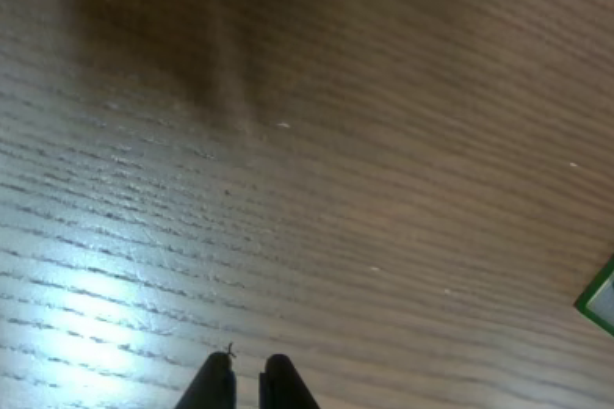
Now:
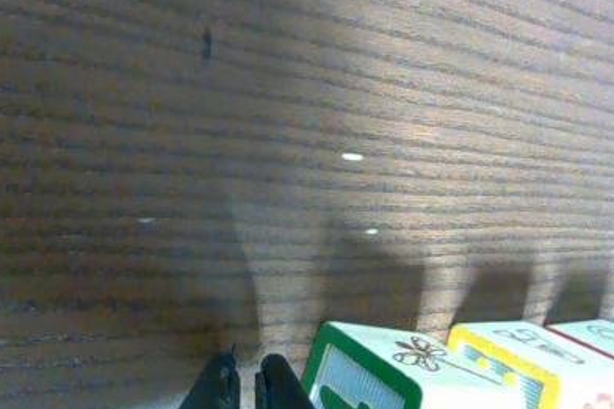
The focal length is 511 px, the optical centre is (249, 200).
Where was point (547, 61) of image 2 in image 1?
out of view
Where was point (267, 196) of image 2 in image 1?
out of view
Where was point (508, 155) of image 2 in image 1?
out of view
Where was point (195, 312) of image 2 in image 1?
[567, 219]
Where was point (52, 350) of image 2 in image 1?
[506, 215]
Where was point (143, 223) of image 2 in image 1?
[568, 165]
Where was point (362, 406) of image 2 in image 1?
out of view
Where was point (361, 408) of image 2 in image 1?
out of view
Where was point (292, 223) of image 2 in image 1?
out of view
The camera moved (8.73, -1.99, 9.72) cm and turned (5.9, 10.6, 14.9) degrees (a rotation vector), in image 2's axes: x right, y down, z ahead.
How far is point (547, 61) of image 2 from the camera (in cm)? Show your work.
Match in image 1: out of view, so can't triangulate
Depth by eye ≈ 12.9 cm
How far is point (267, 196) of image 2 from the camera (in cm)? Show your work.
Match in image 1: out of view, so can't triangulate
Depth by eye ≈ 9.8 cm
